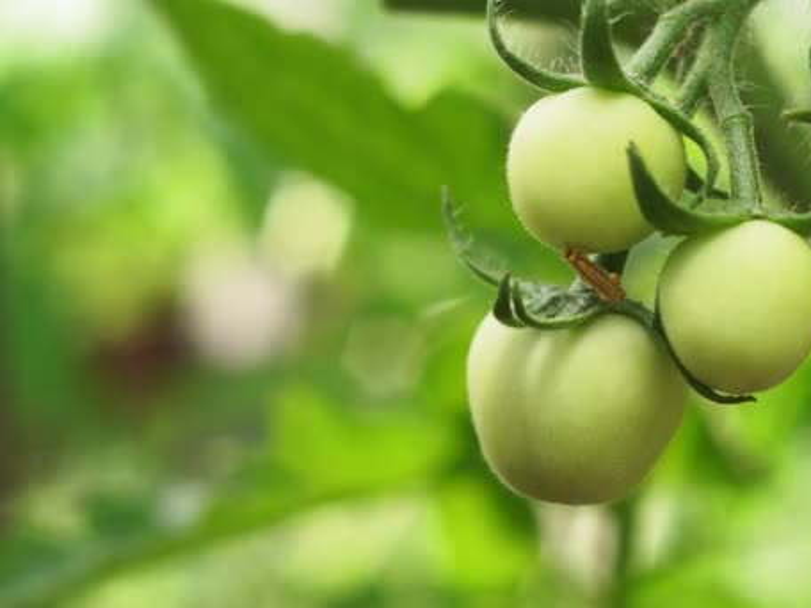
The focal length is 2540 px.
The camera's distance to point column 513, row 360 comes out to 14.6 inches.
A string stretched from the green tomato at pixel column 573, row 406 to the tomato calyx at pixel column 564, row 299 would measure 0.7 inches.
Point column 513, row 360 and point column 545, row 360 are 0.2 inches apart.
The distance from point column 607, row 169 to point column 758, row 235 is 0.9 inches.
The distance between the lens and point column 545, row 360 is 14.5 inches.
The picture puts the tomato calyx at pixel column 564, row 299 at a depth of 14.8 inches.
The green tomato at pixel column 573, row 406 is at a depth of 14.4 inches.
